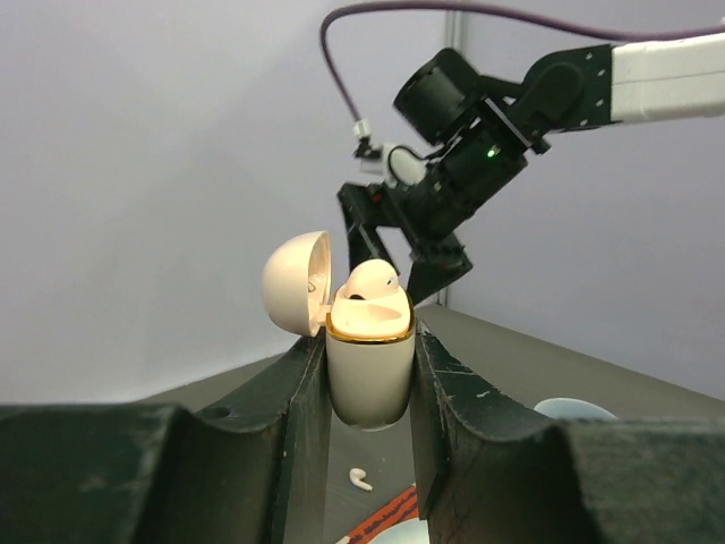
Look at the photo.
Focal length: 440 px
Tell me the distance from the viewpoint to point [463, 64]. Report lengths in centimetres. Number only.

36.0

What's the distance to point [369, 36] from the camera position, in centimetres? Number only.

82.8

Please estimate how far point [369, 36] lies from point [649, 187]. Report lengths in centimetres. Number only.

56.6

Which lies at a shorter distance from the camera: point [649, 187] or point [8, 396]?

point [8, 396]

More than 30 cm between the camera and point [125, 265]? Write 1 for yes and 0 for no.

1

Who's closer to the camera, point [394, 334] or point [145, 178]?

point [394, 334]

